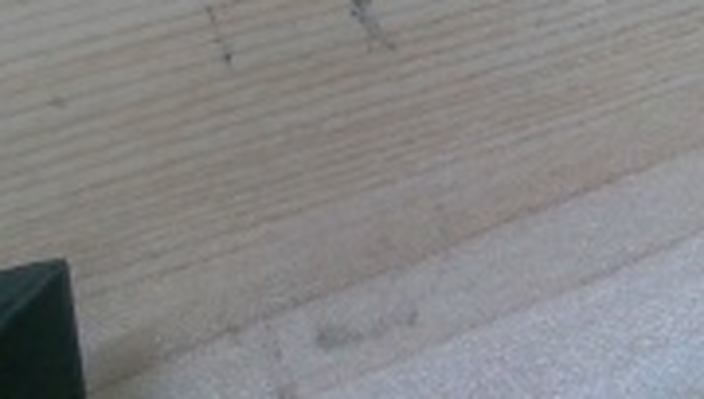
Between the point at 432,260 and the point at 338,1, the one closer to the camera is the point at 432,260.
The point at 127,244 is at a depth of 11.1 cm.
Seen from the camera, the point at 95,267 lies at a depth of 10.9 cm.
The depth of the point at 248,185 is 11.4 cm.
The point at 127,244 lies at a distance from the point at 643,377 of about 6.6 cm.
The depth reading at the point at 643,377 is 9.7 cm.
